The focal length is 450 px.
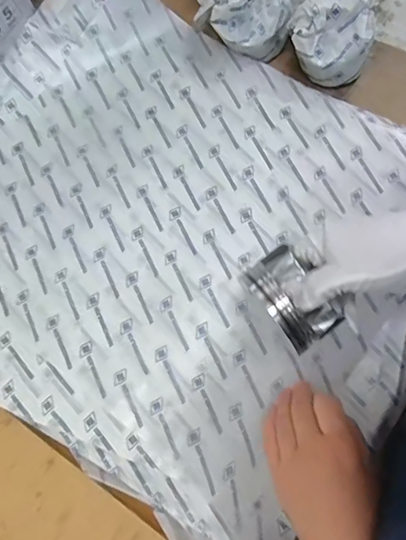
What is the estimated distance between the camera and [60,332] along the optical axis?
487mm

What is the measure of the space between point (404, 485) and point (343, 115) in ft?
1.200

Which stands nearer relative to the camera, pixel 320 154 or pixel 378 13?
pixel 320 154

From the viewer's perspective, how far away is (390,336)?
436 millimetres

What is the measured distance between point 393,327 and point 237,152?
9.79 inches

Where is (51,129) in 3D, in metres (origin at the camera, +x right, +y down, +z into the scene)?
(-0.179, -0.169, 0.548)

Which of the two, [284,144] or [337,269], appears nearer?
[337,269]

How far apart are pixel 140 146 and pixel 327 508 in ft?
1.311

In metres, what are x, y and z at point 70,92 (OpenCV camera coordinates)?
(-0.159, -0.215, 0.549)

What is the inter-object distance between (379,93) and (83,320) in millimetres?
429

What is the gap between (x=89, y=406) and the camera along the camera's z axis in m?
0.467

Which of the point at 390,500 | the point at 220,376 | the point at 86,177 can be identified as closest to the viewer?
the point at 390,500

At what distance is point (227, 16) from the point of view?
0.486 meters

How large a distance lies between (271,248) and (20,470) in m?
0.337

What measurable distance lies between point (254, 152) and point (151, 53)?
0.188 meters

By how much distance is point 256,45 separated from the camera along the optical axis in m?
0.502

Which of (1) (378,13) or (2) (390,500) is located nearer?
(2) (390,500)

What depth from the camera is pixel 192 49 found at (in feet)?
1.759

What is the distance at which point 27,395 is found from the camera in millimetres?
481

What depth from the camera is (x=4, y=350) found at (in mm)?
498

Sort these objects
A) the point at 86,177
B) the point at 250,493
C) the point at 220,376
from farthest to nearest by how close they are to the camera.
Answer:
the point at 86,177 > the point at 220,376 > the point at 250,493

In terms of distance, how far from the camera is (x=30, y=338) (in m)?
0.494

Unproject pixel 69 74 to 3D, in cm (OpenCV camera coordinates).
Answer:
(-16.0, -23.7, 54.7)
